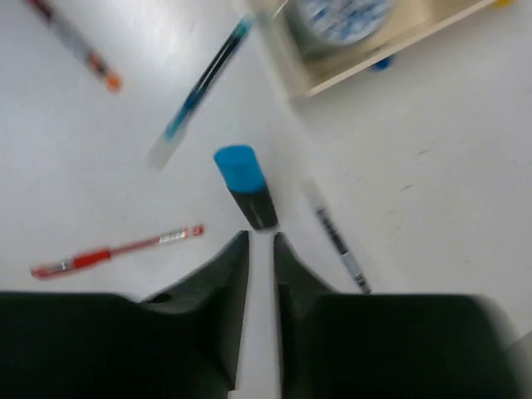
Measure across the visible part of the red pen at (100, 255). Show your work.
True span ~ 15.5 cm
Edges: (32, 275), (203, 226)
Apparent span = sqrt((203 - 32)**2 + (275 - 226)**2) = 178 px
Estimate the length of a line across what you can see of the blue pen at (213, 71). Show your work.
True span ~ 11.9 cm
Edges: (167, 140), (249, 19)
Apparent span = sqrt((249 - 167)**2 + (140 - 19)**2) = 146 px
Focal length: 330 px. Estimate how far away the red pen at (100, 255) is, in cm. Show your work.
Distance from the camera = focal length * true span / apparent span = 330 * 15.5 / 178 = 28.7 cm
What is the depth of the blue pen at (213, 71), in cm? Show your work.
Distance from the camera = focal length * true span / apparent span = 330 * 11.9 / 146 = 26.9 cm
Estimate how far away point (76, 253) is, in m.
0.29
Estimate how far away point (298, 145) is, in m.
0.29
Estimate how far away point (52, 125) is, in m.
0.26
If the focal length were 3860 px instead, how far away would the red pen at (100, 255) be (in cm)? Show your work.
Distance from the camera = focal length * true span / apparent span = 3860 * 15.5 / 178 = 336.1 cm
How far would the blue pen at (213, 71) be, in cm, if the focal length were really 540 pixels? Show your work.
Distance from the camera = focal length * true span / apparent span = 540 * 11.9 / 146 = 44.0 cm
